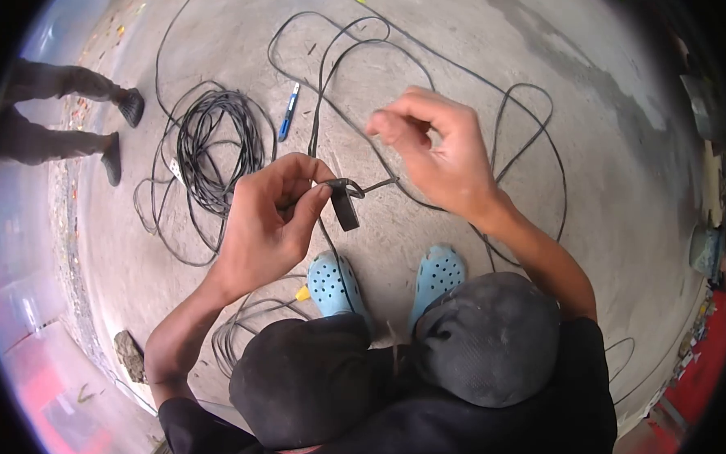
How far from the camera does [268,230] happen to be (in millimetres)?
177

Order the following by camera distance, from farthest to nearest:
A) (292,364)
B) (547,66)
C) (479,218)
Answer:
1. (547,66)
2. (479,218)
3. (292,364)

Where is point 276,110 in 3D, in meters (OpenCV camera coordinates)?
(-0.213, -0.288, 0.546)

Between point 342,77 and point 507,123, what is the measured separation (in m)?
0.419

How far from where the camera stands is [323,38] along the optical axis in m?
0.496

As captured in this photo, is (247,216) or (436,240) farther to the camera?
(436,240)

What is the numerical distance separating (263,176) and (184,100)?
0.711 metres

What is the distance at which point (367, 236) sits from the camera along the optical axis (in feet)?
1.912

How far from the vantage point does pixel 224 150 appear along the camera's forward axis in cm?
57.6

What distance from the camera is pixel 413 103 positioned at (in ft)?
0.564

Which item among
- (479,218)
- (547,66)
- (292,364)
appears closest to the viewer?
(292,364)

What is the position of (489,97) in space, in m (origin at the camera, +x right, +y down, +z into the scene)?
(0.312, -0.322, 0.502)

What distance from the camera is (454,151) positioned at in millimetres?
173

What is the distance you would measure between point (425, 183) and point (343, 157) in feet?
1.322

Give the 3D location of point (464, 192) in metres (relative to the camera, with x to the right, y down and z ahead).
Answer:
(0.079, -0.027, 0.184)

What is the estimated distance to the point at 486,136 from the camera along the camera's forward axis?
52.3 cm

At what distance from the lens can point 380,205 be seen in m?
0.571

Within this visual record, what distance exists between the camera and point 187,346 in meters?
0.202

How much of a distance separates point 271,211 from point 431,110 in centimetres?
14.1

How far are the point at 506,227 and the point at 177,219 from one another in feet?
2.699

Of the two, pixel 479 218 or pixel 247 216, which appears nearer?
pixel 247 216

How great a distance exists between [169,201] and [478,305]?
0.836m
